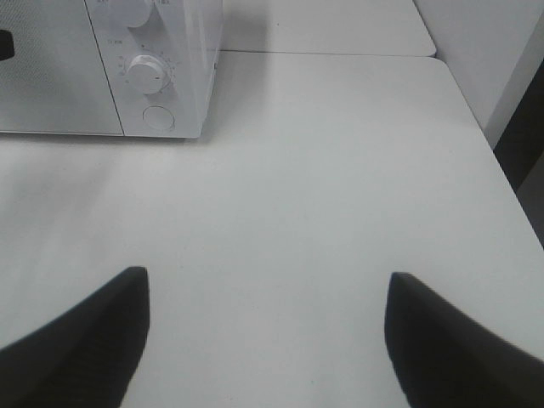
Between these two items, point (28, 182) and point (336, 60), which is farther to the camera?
point (336, 60)

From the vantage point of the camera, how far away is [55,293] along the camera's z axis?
39.5 cm

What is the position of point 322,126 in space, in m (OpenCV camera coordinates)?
(0.068, -0.084, 0.574)

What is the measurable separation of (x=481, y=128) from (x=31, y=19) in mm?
549

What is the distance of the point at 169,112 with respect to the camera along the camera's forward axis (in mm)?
492

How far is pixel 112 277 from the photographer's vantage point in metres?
0.405

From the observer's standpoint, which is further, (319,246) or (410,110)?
(410,110)

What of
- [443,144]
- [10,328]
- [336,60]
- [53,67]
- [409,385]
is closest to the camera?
[409,385]

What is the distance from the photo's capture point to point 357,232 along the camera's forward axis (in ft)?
1.482

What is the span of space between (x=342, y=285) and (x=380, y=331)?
0.177 ft

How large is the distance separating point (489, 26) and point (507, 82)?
0.092 metres

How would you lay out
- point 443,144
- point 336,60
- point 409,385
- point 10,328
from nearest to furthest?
point 409,385 < point 10,328 < point 443,144 < point 336,60

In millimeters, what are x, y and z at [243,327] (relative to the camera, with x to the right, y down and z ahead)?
(-26, 123, 376)

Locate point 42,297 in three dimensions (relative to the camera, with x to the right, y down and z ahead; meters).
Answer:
(-0.210, 0.100, 0.392)

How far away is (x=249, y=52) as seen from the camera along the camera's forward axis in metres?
0.706

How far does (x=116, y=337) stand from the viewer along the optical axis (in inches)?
3.65

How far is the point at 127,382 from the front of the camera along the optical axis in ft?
0.339

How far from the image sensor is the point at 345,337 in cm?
37.2

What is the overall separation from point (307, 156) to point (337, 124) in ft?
0.264

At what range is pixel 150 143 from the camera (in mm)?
541

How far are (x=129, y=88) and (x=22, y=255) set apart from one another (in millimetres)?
202

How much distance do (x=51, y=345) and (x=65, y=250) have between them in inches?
15.41

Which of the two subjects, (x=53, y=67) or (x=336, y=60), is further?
(x=336, y=60)
